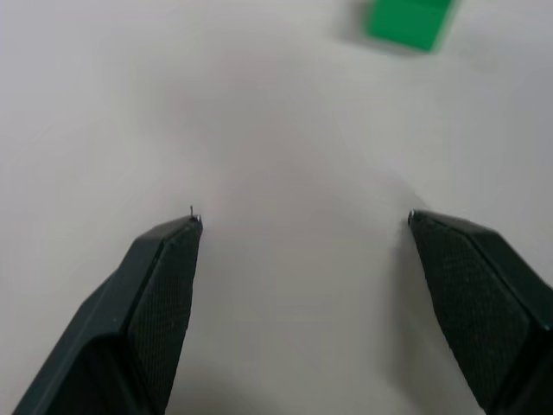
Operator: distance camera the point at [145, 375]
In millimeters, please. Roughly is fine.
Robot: 60 mm.
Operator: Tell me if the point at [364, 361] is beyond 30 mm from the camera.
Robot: Yes.
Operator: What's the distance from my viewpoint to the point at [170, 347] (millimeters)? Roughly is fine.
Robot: 72 mm.
